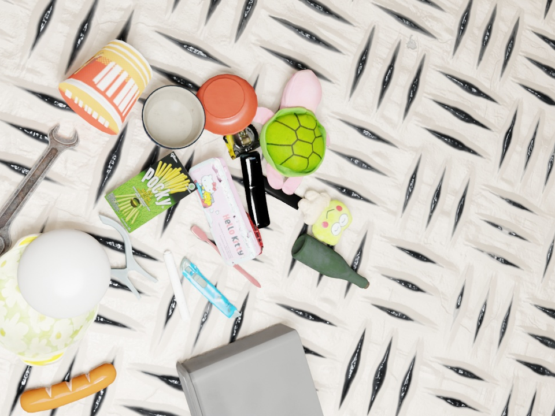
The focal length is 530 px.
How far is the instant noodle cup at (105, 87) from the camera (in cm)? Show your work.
Edges: (137, 50), (81, 117)
Real size ~ 15.2 cm
Size in the image = sqrt((137 - 81)**2 + (117 - 50)**2) = 87 px
Distance from the camera = focal length * real size / size in the image = 530 * 15.2 / 87 = 92.6 cm
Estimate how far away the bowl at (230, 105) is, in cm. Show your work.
Edges: (196, 96), (256, 96)
Real size ~ 11.3 cm
Size in the image = 256 - 196 = 60 px
Distance from the camera = focal length * real size / size in the image = 530 * 11.3 / 60 = 99.8 cm
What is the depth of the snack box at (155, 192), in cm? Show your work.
Edges: (116, 215), (187, 170)
Real size ~ 15.1 cm
Size in the image = sqrt((187 - 116)**2 + (215 - 170)**2) = 84 px
Distance from the camera = focal length * real size / size in the image = 530 * 15.1 / 84 = 95.3 cm
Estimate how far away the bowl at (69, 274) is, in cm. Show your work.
Edges: (16, 274), (110, 274)
Real size ~ 15.3 cm
Size in the image = 110 - 16 = 94 px
Distance from the camera = focal length * real size / size in the image = 530 * 15.3 / 94 = 86.3 cm
